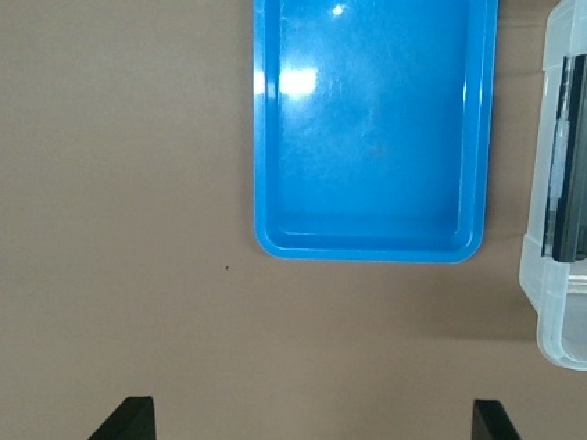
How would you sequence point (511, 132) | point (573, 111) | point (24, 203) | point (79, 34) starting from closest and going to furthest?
point (573, 111) → point (511, 132) → point (79, 34) → point (24, 203)

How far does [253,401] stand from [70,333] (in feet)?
0.819

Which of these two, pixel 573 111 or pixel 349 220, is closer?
pixel 573 111

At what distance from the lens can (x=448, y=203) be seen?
62.6 cm

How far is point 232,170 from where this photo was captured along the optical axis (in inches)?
25.74

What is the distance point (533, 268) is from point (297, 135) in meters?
0.307

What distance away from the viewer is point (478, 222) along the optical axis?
0.603 metres

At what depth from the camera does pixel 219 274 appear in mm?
677

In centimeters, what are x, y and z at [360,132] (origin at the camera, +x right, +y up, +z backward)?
(7.8, 10.2, -62.6)

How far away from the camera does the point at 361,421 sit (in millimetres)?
688

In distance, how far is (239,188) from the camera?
2.153 ft

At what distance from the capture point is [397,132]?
0.621 m

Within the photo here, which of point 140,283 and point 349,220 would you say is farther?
point 140,283

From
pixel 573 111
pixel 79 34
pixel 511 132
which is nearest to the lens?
pixel 573 111

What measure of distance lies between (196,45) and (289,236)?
9.69 inches

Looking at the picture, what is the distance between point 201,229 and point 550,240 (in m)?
0.399

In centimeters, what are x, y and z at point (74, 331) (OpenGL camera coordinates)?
(-27.8, -14.2, -71.3)

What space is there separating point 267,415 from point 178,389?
0.394 feet

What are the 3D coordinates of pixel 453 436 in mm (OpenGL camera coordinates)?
(207, -282, -677)

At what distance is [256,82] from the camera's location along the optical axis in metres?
0.610

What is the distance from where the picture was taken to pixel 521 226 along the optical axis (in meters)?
0.623

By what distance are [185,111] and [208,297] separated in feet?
0.748

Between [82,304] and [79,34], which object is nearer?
[79,34]
